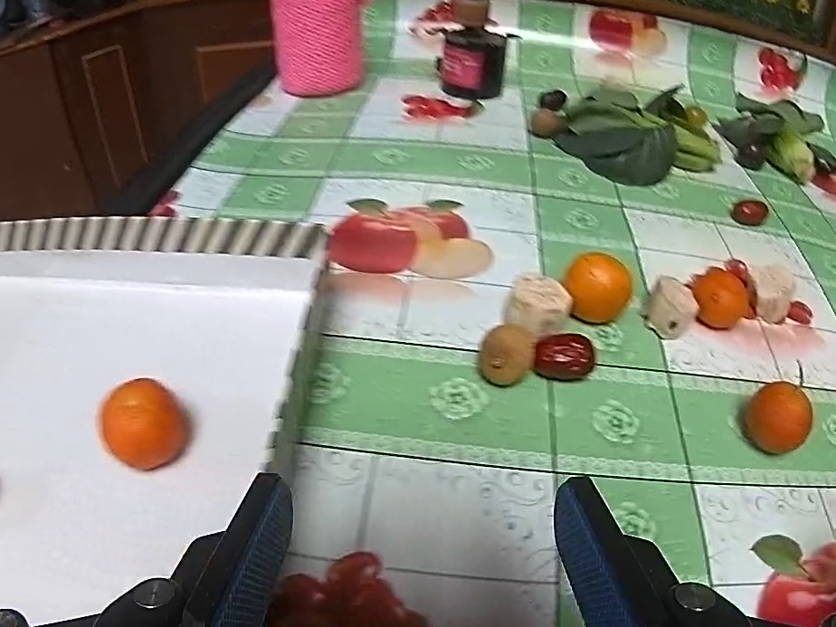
1. With fingers that open to 0.4 in, is the small round brown fruit at x=506, y=354 too wide for the gripper to close around it?
[A] No
[B] Yes
[B]
2. Relative to the orange at x=144, y=422, tell me if the small round brown fruit at x=506, y=354 is right or left in the image.
[A] right
[B] left
[A]
